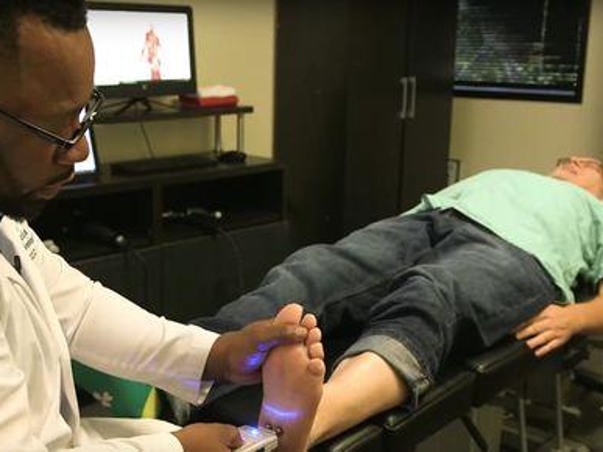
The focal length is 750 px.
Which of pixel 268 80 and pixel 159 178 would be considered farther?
pixel 268 80

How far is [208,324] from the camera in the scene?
1491 millimetres

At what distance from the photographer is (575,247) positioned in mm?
2077

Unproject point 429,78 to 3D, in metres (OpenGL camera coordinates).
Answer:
(0.59, 0.68, -3.53)

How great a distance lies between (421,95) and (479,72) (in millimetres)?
632

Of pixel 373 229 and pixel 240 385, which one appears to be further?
pixel 373 229

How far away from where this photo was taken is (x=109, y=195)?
8.34 ft

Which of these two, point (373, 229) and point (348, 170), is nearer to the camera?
point (373, 229)

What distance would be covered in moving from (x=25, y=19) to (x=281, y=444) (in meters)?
0.73

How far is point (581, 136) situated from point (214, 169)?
1.86 metres

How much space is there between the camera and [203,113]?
275cm

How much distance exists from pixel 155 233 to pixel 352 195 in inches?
44.9

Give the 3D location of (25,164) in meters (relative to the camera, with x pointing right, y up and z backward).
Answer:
(-0.29, 0.06, -0.78)

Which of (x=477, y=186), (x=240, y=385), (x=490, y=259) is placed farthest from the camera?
(x=477, y=186)

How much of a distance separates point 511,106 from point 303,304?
2.54 metres

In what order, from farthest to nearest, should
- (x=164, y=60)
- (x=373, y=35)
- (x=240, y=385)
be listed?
(x=373, y=35) > (x=164, y=60) > (x=240, y=385)

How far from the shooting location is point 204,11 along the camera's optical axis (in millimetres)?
3002

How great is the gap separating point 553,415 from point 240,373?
1.47 m

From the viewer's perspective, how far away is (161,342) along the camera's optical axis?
1155mm

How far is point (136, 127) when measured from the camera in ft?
9.40

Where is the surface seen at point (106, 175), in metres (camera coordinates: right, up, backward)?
(-0.66, 0.17, -2.51)

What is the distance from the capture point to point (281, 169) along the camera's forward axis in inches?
113

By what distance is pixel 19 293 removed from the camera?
0.84 m
